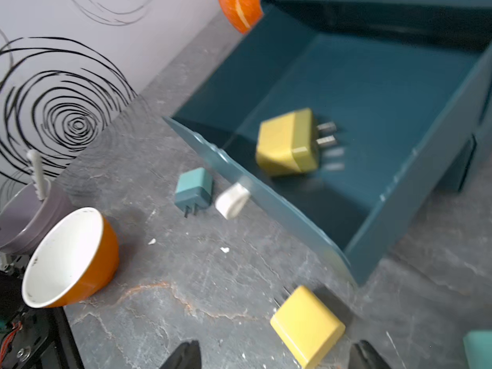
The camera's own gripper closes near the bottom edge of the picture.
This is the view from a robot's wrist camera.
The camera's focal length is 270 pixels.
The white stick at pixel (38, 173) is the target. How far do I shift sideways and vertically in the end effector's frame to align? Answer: The gripper should go 12.3 inches to the left and 1.4 inches down.
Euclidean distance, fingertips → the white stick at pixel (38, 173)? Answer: It measures 16.1 inches.
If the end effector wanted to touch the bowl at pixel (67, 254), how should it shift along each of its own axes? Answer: Measured from the fingertips in gripper coordinates, the bowl at pixel (67, 254) lies 10.9 inches to the left, 5.0 inches down and 8.8 inches forward.
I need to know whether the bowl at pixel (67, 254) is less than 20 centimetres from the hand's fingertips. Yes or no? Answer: No
